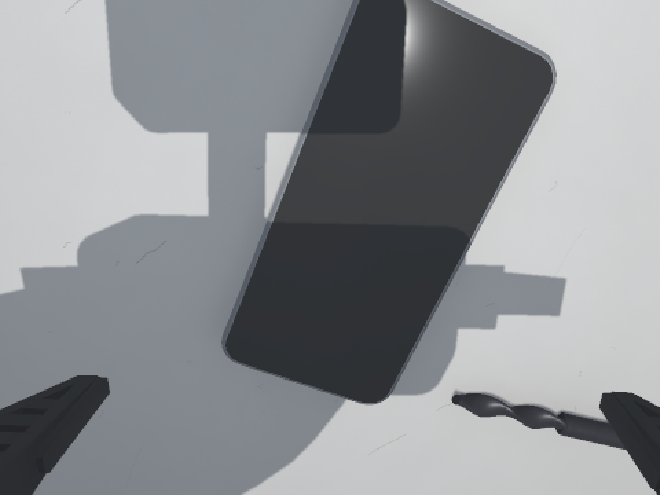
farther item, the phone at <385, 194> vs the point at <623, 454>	point at <623, 454>
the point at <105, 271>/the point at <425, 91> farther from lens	point at <105, 271>
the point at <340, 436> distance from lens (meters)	0.24
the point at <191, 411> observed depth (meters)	0.23
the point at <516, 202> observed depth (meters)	0.20
